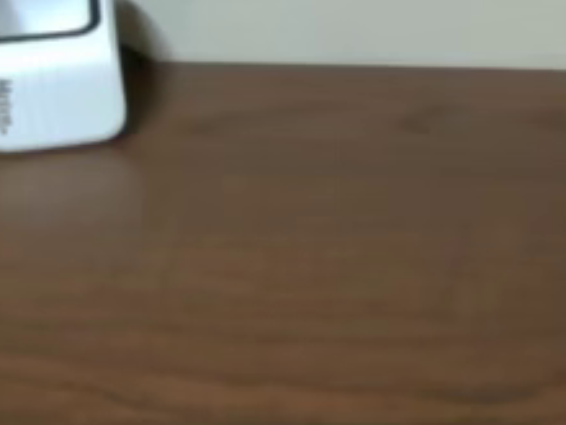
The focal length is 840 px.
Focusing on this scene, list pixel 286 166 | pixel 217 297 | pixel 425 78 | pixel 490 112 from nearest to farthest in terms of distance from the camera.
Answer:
pixel 217 297 → pixel 286 166 → pixel 490 112 → pixel 425 78

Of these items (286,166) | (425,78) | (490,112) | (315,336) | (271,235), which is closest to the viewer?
(315,336)

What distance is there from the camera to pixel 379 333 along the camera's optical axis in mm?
360

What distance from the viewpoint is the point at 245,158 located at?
0.495 m

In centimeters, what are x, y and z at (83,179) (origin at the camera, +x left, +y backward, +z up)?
(11.1, -48.9, 1.9)

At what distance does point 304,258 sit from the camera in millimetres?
410

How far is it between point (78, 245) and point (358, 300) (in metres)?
0.147

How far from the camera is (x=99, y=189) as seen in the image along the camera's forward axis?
477mm

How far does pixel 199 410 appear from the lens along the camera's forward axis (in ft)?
1.088

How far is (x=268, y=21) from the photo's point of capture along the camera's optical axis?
0.598 meters

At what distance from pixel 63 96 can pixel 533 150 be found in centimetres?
27.8

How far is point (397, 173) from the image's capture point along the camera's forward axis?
1.543 feet

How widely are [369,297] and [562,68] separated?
291 mm

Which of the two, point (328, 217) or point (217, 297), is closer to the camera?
point (217, 297)

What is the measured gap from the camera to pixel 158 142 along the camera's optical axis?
520 millimetres

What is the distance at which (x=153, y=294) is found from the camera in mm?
395

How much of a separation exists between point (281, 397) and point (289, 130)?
0.228 meters

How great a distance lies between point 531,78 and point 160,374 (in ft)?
1.149

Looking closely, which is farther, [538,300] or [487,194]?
[487,194]

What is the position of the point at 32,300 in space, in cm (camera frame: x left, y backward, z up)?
(11.3, -39.8, -3.9)

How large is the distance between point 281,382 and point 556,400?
0.359 ft

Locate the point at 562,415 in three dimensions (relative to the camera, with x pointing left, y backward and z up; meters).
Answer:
(-0.107, -0.312, -0.078)

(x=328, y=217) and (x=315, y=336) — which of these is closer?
(x=315, y=336)
